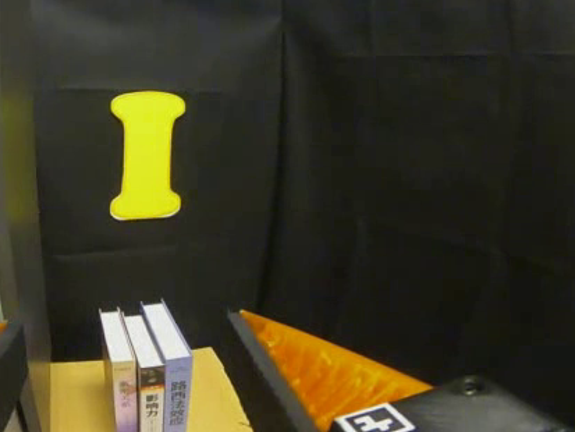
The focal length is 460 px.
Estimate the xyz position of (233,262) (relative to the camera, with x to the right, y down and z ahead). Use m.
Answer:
(-0.136, 0.137, 1.164)

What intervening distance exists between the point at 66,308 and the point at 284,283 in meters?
0.555

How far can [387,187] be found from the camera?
933mm

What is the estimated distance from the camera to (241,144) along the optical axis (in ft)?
3.468

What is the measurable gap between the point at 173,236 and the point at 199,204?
0.107 metres

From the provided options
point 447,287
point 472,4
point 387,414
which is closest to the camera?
point 387,414

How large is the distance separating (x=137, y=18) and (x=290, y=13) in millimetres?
388

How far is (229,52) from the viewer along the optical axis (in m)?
0.967

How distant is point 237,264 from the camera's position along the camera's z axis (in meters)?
1.174

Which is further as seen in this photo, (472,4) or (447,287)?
(447,287)

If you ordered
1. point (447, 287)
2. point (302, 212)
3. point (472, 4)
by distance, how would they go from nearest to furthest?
point (472, 4), point (447, 287), point (302, 212)

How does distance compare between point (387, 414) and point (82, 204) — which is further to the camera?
point (82, 204)

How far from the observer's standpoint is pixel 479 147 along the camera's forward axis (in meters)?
0.770

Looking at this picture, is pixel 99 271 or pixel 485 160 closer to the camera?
pixel 485 160

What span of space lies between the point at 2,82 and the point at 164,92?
0.684 metres

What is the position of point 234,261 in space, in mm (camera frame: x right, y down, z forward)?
(-133, 133, 1165)

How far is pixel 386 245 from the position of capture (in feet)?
3.154

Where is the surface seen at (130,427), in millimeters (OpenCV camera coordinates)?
(-189, 365, 572)

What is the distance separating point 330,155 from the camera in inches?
40.21

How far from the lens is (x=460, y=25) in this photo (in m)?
0.730

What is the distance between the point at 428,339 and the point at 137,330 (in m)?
0.616

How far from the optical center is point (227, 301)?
1206mm

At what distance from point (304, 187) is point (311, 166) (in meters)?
0.061
